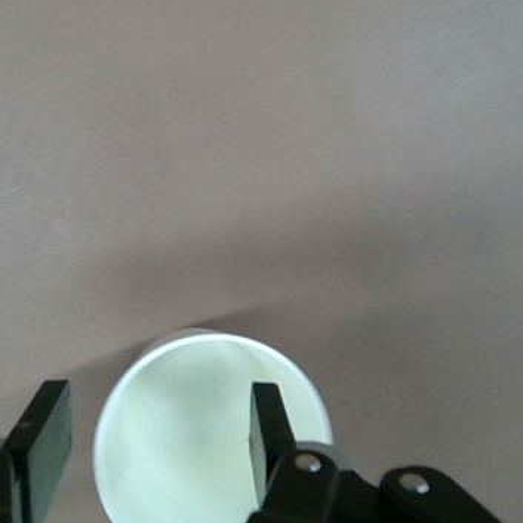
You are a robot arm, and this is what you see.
(1) Could you tell me the side and height adjustment to line the gripper up with the cup @ (x=175, y=482)? (in cm)
Solution: right: 0.2, down: 5.5
(2) How far does the cup @ (x=175, y=482) lie from the point of view of this shot? (in cm) Digits only.
Solution: 23.7
